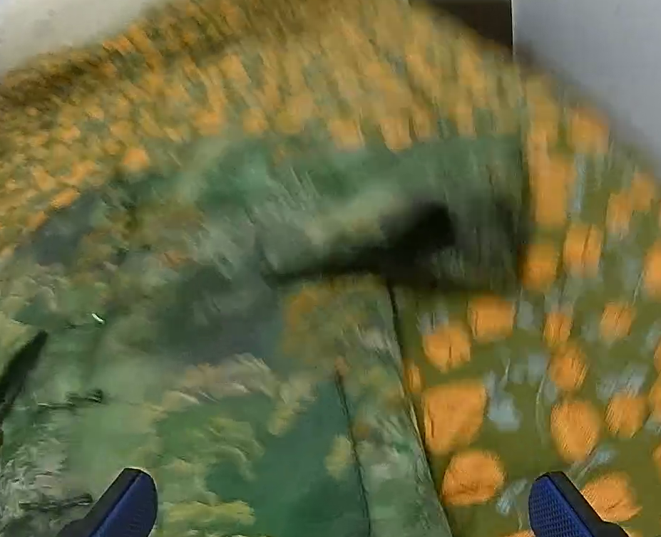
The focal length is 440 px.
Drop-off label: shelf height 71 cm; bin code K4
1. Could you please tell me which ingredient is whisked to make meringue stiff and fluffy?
Egg whites
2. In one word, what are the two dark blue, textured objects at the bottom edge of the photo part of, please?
Gripper
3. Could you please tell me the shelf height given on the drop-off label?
The shelf height on the label is 71 cm.
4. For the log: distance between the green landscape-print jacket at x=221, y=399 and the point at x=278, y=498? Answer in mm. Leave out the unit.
91
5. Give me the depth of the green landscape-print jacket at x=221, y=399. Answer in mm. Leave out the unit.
299
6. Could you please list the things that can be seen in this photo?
A green patterned garment, a green fabric with orange shapes beneath it, and two blue gripper fingertips are in view.
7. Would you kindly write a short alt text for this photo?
A blurry wrist-camera view of a green printed garment lying on an orange-patterned fabric.
